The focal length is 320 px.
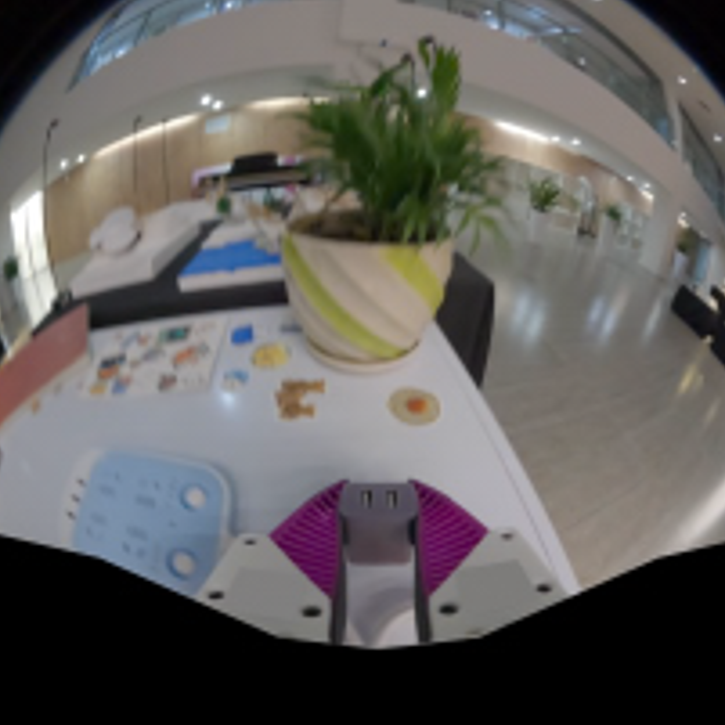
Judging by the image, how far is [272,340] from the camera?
15.68 inches

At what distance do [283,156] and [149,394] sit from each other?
5.413m

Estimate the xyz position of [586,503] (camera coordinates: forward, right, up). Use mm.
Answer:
(971, 931, -597)

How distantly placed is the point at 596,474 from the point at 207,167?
20.283 feet

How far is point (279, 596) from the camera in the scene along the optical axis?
6.5 cm

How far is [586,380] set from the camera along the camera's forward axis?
5.289 ft

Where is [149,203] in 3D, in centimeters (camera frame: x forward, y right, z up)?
(413.7, -391.8, 285.9)

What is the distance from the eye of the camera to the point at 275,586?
70 millimetres

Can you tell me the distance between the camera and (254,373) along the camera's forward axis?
346 mm

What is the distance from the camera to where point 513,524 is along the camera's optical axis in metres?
0.207

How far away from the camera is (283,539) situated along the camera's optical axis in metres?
0.098

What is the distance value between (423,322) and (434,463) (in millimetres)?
138

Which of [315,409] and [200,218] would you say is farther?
[200,218]

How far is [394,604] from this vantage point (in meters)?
0.162

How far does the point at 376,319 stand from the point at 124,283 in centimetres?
75.3

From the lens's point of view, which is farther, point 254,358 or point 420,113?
point 254,358

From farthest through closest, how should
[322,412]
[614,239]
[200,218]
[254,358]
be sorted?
1. [614,239]
2. [200,218]
3. [254,358]
4. [322,412]

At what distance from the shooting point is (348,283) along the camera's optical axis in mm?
256

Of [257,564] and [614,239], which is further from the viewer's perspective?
[614,239]

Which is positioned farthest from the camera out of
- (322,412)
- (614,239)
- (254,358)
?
(614,239)

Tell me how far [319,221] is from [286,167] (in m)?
3.538

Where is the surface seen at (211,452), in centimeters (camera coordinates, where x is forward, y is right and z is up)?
(25.7, -13.9, -8.2)

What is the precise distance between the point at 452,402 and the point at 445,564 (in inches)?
9.90
